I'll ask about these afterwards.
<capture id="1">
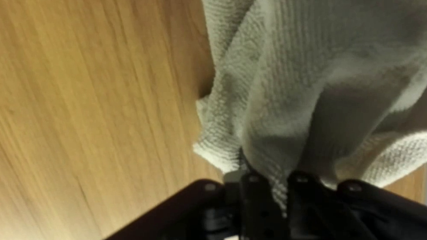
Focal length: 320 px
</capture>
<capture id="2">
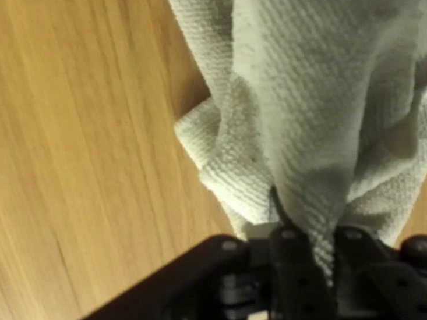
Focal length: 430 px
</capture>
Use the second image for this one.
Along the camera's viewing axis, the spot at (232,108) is 16.2 cm out.
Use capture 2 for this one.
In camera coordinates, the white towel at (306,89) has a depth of 13.8 cm.
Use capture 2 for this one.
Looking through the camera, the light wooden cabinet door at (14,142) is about 22.0 cm away.
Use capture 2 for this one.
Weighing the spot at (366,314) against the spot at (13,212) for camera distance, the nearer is the spot at (366,314).
